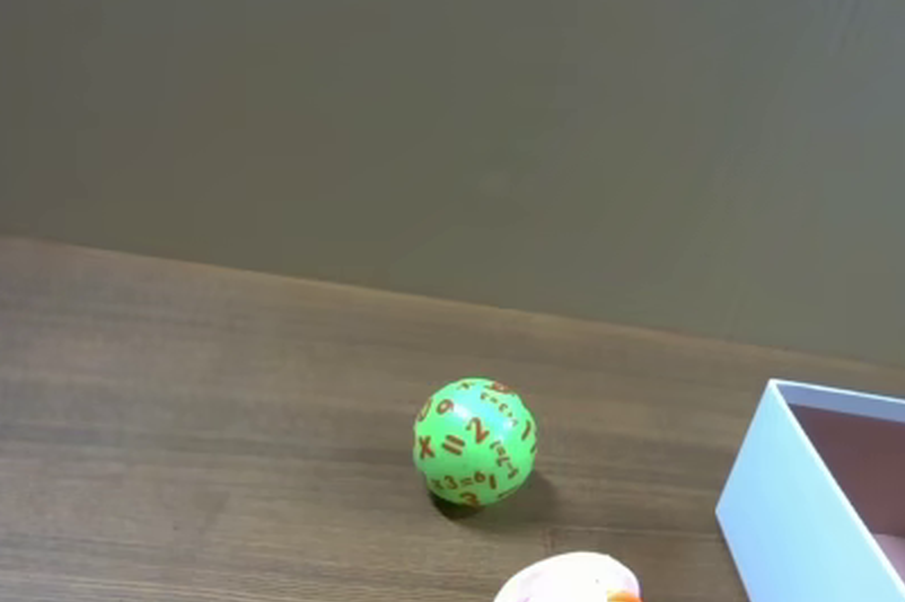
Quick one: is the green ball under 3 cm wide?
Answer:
No.
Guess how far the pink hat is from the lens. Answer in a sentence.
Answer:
The depth is 29.4 cm.
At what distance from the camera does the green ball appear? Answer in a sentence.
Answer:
I'd say 35.2 cm.
